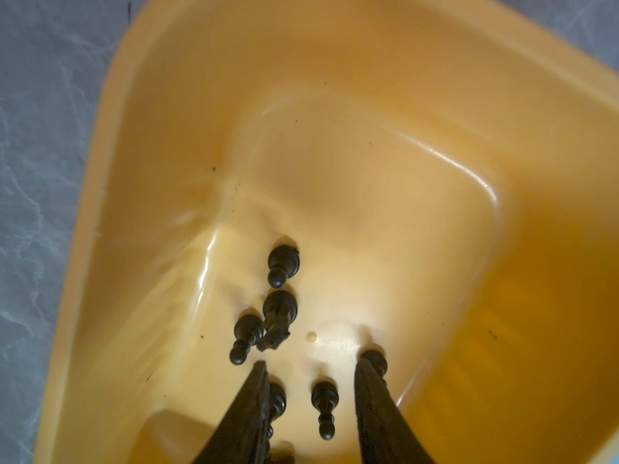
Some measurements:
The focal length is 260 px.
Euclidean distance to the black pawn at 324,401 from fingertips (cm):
6.4
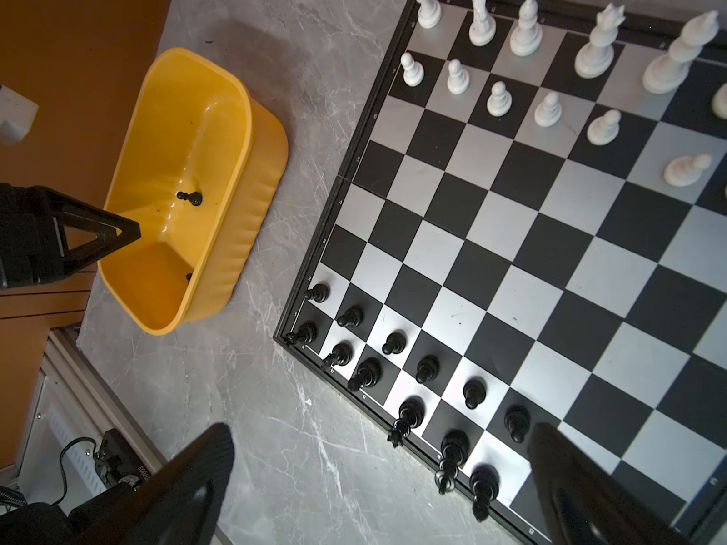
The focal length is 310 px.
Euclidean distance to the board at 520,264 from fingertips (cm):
16.1
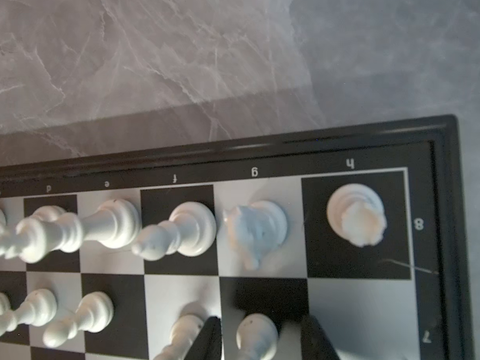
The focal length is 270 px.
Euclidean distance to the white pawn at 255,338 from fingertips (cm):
0.3
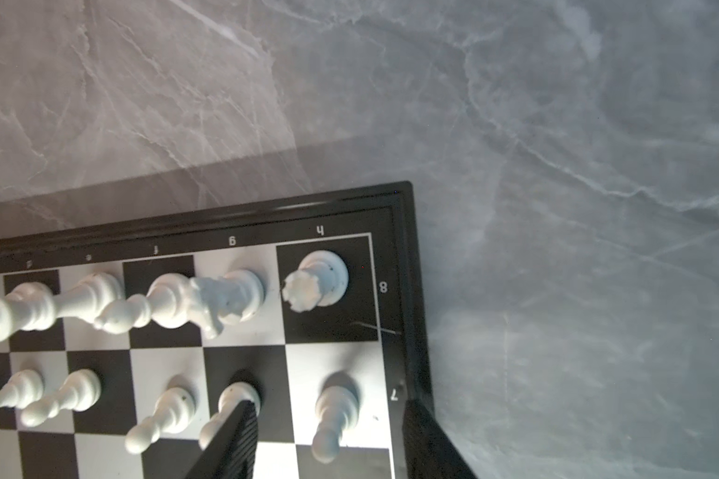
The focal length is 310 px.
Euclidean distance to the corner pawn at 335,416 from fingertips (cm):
1.1
